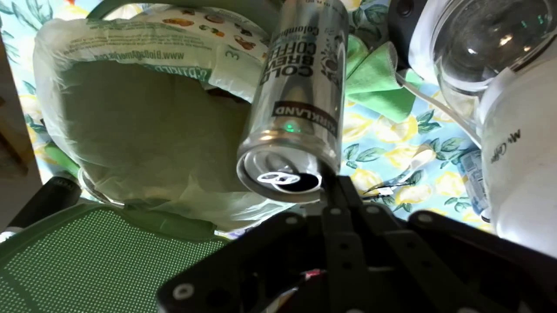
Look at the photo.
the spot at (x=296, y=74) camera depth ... 17.4 centimetres
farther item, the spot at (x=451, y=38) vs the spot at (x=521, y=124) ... The spot at (x=451, y=38)
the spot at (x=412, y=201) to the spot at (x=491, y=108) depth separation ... 43.3 centimetres
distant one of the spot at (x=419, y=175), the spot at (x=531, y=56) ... The spot at (x=419, y=175)
